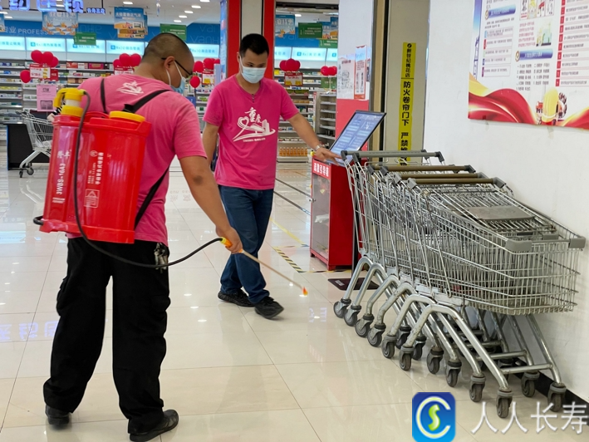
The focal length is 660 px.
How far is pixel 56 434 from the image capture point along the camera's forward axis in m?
2.69

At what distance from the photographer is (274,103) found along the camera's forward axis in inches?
172

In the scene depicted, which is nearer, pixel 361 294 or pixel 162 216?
pixel 162 216

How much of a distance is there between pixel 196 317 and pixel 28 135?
9143mm

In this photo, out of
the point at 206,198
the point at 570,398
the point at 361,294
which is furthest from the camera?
the point at 361,294

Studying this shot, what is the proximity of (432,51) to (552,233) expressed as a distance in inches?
71.4

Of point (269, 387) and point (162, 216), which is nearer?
point (162, 216)

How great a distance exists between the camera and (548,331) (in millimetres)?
3219

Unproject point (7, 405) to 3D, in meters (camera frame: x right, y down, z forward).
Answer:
(-1.27, 0.82, 2.91)

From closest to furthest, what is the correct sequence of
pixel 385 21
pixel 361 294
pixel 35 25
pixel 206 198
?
pixel 206 198
pixel 361 294
pixel 385 21
pixel 35 25

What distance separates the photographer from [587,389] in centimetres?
295

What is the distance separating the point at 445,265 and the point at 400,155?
1.12 m

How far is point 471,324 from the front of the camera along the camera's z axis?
396cm

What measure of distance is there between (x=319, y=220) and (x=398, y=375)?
2.69 m

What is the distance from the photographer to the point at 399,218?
3502 mm

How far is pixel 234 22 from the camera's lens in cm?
1127

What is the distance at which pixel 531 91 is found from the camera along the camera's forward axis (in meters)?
3.26

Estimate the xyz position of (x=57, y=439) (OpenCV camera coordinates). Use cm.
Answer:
(-96, 88, 264)

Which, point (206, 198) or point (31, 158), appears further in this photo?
point (31, 158)

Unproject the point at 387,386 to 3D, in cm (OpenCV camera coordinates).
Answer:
(46, 82, 323)

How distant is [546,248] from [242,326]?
192 cm

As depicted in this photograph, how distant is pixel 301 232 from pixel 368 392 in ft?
14.1

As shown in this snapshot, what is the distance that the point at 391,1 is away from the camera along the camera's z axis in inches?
225
